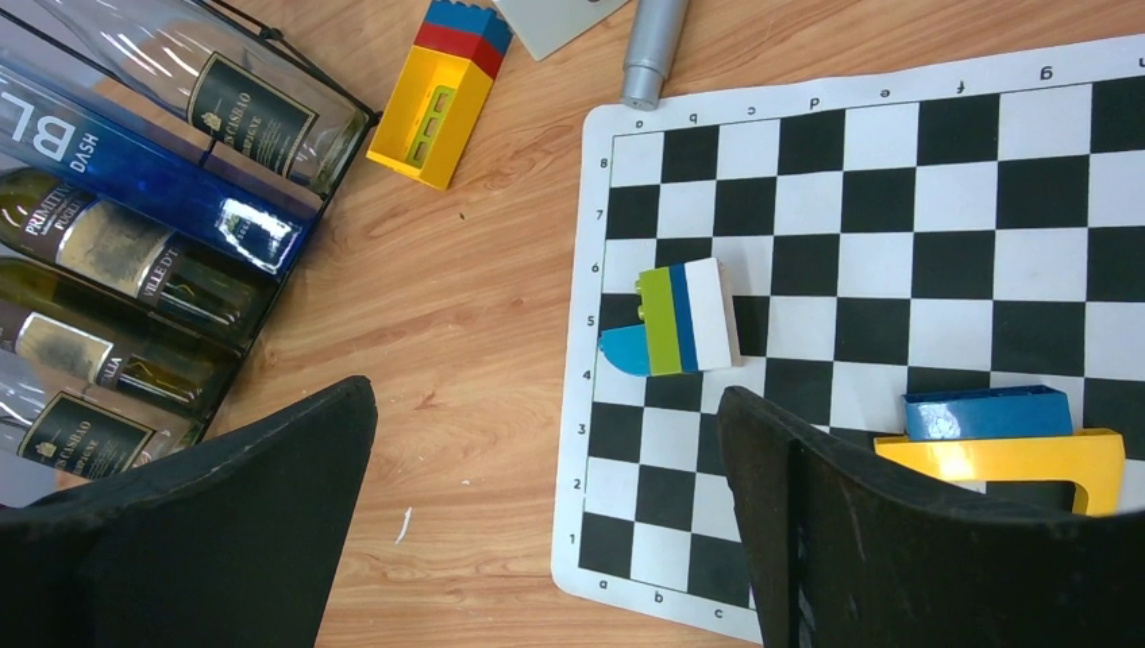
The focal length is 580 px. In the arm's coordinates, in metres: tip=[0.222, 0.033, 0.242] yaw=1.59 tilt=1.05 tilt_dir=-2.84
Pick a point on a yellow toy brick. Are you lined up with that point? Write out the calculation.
Yellow toy brick: pixel (443, 87)
Spot straight below the gripper: (724, 387)
Gap right in the image ≈ -0.220 m
Gap up in the image ≈ 0.247 m
Image right, in the arm's axes = (cos(yaw), sin(yaw)) = (cos(1.59), sin(1.59)) = (-0.019, 1.000)
Image up, in the arm's axes = (-sin(yaw), cos(yaw)) = (-1.000, -0.019)
Move = gap right · image right + gap up · image up = -0.220 · (-0.019, 1.000) + 0.247 · (-1.000, -0.019) = (-0.243, -0.225) m
Goal = tip + move = (0.222, 0.033) + (-0.243, -0.225) = (-0.021, -0.192) m
Length of the move = √((-0.243)² + (-0.225)²) = 0.331 m
Lined up (within 0.02 m)? 0.331 ≥ 0.02, so no
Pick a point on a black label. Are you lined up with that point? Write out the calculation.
Black label: pixel (241, 111)
Spot straight below the gripper: (724, 387)
Gap right in the image ≈ -0.327 m
Gap up in the image ≈ 0.205 m
Image right, in the arm's axes = (cos(yaw), sin(yaw)) = (cos(1.59), sin(1.59)) = (-0.019, 1.000)
Image up, in the arm's axes = (-sin(yaw), cos(yaw)) = (-1.000, -0.019)
Move = gap right · image right + gap up · image up = -0.327 · (-0.019, 1.000) + 0.205 · (-1.000, -0.019) = (-0.199, -0.331) m
Goal = tip + move = (0.222, 0.033) + (-0.199, -0.331) = (0.023, -0.298) m
Length of the move = √((-0.199)² + (-0.331)²) = 0.386 m
Lined up (within 0.02 m)? 0.386 ≥ 0.02, so no
